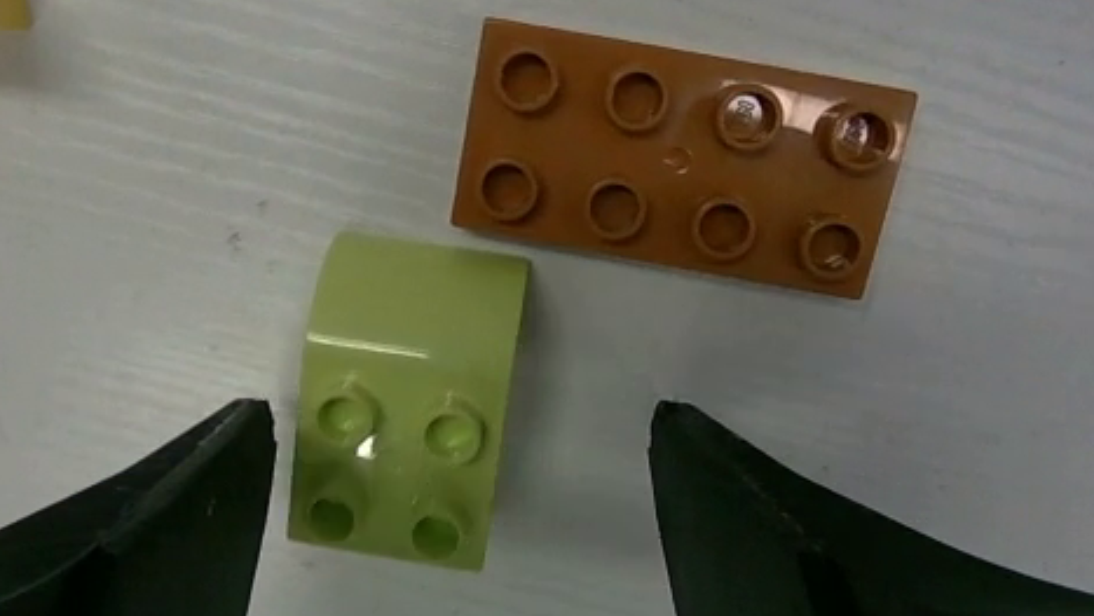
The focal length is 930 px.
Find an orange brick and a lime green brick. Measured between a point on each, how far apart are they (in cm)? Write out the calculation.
Orange brick: pixel (610, 146), depth ~ 13.6 cm
Lime green brick: pixel (411, 338), depth ~ 13.8 cm
Gap in the image plane ~ 4.1 cm
Depth gap = 13.8 - 13.6 = 0.2 cm
Total distance = sqrt(gap in the image plane**2 + depth gap**2) = sqrt(4.1**2 + 0.2**2) = 4.1 cm
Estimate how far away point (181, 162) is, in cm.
15.1
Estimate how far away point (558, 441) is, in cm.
15.6
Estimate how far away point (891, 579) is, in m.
0.075
